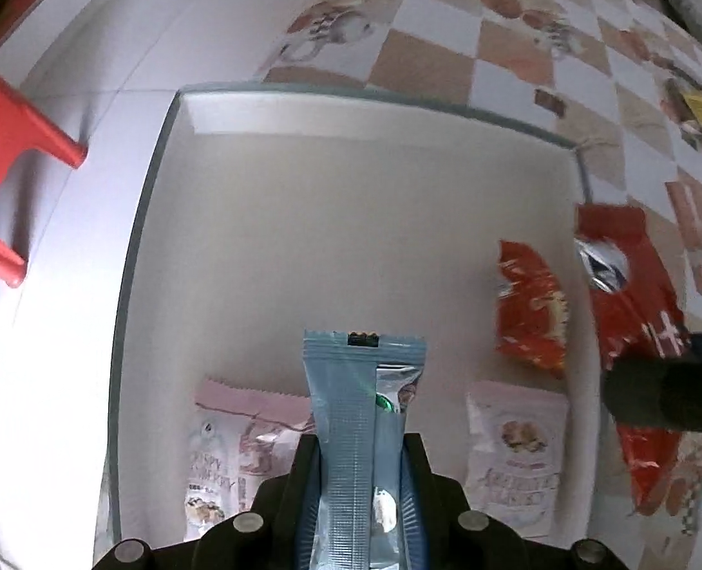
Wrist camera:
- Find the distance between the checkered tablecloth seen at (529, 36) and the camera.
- 26.1 cm from the camera.
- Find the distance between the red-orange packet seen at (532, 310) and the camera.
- 16.7 cm from the camera.
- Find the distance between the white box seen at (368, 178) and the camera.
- 19.8 cm from the camera.
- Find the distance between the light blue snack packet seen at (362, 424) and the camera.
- 10.9 cm from the camera.
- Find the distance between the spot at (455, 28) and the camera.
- 25.2 cm from the camera.
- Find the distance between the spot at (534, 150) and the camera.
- 19.4 cm from the camera.
